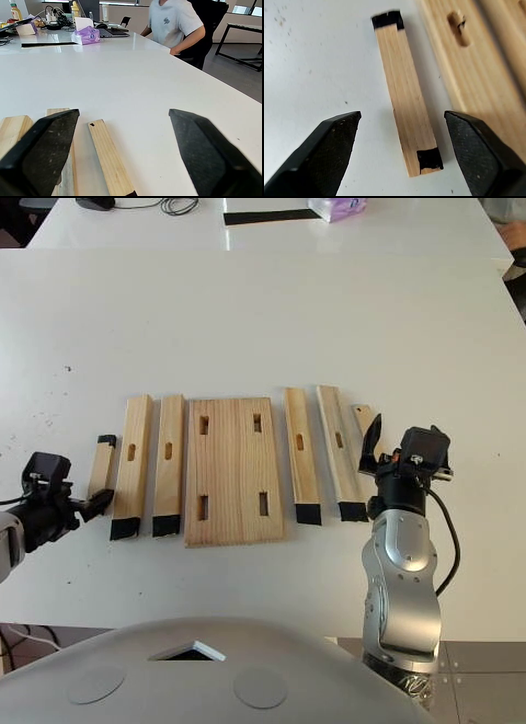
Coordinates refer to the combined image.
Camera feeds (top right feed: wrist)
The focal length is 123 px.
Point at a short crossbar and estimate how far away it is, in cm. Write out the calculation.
Pixel: (391, 61)
Endpoints: (384, 13), (426, 173)
Span in pixels = √((426 - 384)² + (173 - 13)²) = 165 px
Real span ≈ 14.0 cm
Distance = focal length × real span / span in pixels = 123 × 14.0 / 165 = 10.4 cm
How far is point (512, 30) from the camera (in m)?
0.095
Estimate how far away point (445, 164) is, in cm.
10.3
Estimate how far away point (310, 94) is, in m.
0.118
